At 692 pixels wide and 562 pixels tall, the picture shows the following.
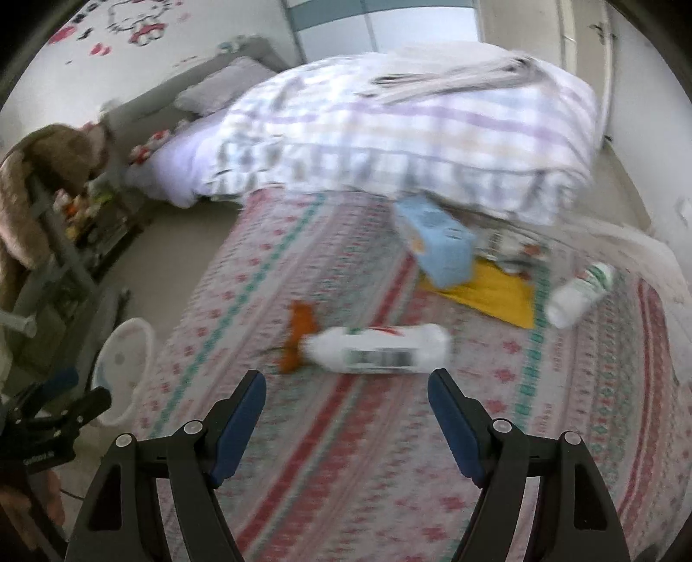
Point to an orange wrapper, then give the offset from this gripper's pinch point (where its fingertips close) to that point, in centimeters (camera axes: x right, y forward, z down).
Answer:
(298, 330), offset (-4.7, 11.4, -1.1)

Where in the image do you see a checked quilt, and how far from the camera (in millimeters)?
[411, 125], 241 millimeters

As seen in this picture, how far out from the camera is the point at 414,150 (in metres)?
0.249

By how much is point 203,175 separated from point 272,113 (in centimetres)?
41.7

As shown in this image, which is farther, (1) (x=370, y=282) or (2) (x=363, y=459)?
(1) (x=370, y=282)

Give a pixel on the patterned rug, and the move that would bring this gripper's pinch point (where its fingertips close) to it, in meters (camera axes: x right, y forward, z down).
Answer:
[302,454], offset (-0.038, 0.062, 0.086)

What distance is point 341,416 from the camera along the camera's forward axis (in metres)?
0.204

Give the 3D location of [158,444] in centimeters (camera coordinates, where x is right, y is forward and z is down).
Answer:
(-6.1, 6.1, 4.5)

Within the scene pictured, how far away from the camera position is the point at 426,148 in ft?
0.794

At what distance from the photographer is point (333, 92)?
30.9 centimetres

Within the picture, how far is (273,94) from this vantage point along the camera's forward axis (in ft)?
1.184

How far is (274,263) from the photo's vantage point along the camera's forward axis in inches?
12.57

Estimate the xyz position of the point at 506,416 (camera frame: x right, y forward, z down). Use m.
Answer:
(0.126, 0.172, 0.090)

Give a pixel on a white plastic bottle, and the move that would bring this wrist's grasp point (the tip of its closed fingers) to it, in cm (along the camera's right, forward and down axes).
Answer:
(378,349), offset (2.2, 6.7, -0.2)

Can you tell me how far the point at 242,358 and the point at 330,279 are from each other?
0.410ft

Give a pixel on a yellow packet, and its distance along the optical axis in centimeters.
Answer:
[493,294], 22.0 centimeters

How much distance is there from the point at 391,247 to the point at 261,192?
0.885 feet

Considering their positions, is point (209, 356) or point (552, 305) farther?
point (209, 356)

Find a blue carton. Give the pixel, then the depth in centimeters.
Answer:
[437,240], 19.6 centimeters

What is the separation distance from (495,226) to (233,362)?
12.88 inches

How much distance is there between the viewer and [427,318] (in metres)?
0.237

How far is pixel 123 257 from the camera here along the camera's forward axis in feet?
3.822

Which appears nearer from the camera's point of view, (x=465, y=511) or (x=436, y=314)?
(x=465, y=511)
